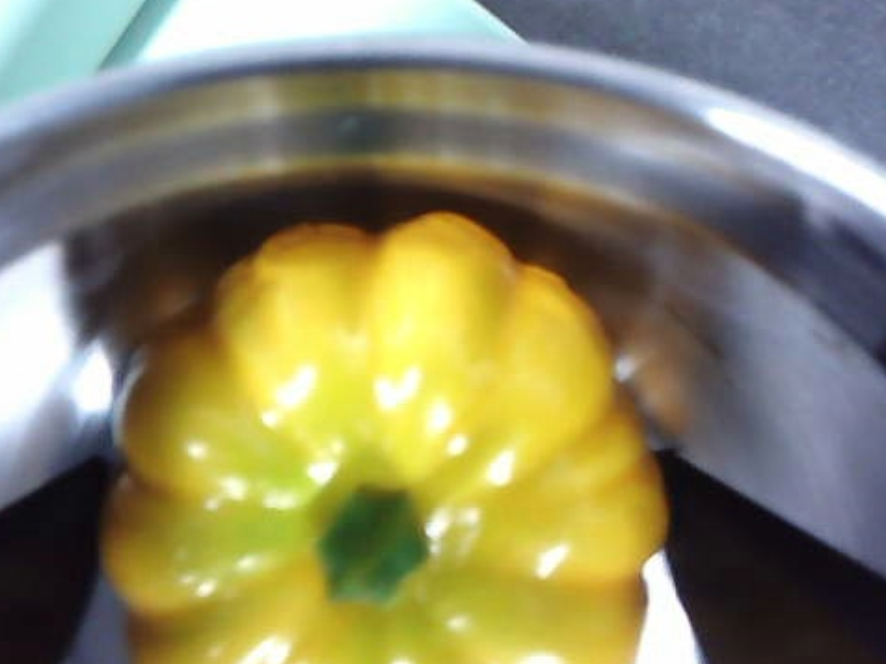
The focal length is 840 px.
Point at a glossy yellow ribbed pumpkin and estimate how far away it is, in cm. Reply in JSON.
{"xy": [384, 566], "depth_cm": 8.9}
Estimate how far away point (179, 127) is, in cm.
11.6
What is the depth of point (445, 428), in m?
0.09
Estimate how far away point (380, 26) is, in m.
0.14
